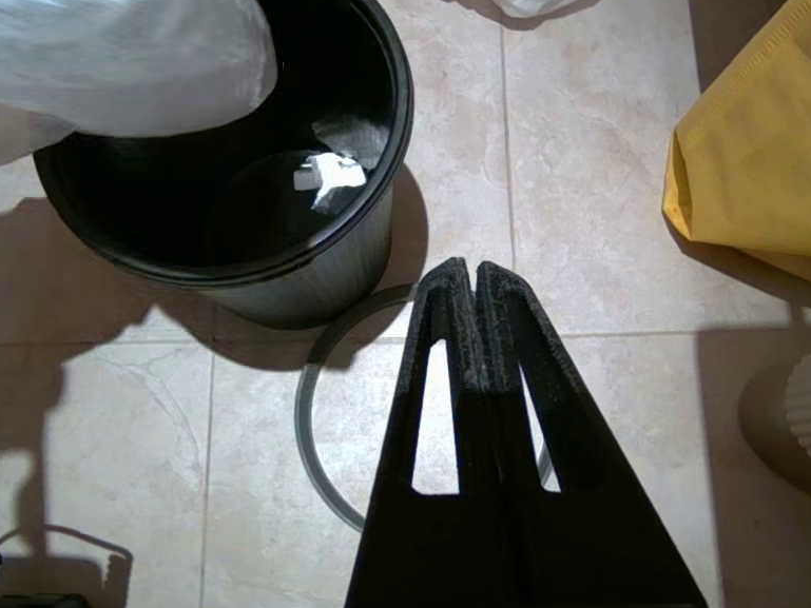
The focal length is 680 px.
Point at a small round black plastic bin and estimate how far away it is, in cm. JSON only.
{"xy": [186, 208], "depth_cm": 65.2}
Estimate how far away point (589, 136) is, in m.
0.725
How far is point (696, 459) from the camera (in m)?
0.649
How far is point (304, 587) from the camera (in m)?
0.627
